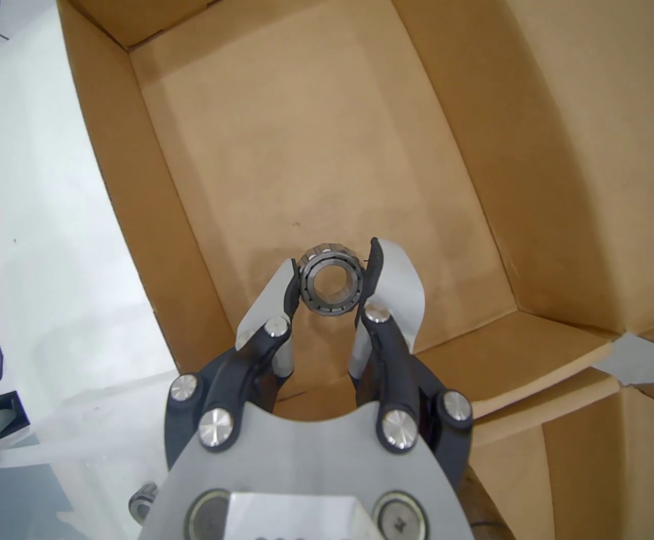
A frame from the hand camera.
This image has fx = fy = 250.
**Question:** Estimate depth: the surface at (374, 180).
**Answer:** 0.170 m

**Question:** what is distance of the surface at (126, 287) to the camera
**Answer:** 0.194 m

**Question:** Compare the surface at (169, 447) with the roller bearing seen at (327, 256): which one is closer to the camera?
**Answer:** The surface at (169, 447)

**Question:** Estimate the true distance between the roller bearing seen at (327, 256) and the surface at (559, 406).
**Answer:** 0.133 m

